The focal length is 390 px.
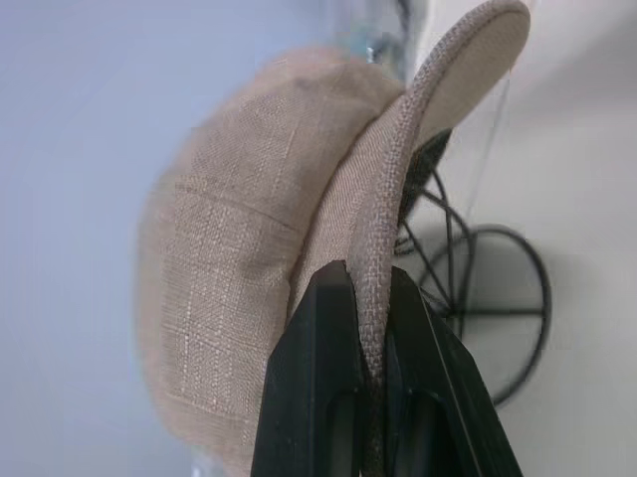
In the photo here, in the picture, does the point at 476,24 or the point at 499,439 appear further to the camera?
the point at 476,24

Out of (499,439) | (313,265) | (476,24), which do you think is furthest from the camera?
(313,265)

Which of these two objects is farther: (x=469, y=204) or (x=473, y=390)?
(x=469, y=204)

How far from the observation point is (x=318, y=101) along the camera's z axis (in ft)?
0.421

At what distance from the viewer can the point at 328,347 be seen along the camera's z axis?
62 millimetres

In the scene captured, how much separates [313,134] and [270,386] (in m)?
0.083

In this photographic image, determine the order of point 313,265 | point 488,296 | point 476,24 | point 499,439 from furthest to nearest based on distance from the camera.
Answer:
point 488,296, point 313,265, point 476,24, point 499,439

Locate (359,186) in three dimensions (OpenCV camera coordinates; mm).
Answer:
(12, -16, 119)

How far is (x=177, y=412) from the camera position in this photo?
0.362 ft

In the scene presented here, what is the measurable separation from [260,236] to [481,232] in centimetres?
21.8

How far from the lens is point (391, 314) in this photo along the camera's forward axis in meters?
0.070

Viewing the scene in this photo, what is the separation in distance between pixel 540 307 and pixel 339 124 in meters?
0.167

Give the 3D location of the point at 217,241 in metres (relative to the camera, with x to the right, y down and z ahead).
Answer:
(-0.028, 0.001, 0.110)

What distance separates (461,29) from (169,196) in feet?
0.289

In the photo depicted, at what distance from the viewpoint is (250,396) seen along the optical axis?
0.102 m

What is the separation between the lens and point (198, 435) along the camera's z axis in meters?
0.109

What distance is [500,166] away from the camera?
289mm

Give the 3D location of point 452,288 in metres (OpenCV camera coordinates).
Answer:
(0.099, 0.036, 0.290)

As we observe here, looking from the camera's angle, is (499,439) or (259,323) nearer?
(499,439)

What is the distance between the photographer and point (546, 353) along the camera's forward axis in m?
0.203

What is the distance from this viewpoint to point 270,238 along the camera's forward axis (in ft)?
0.367
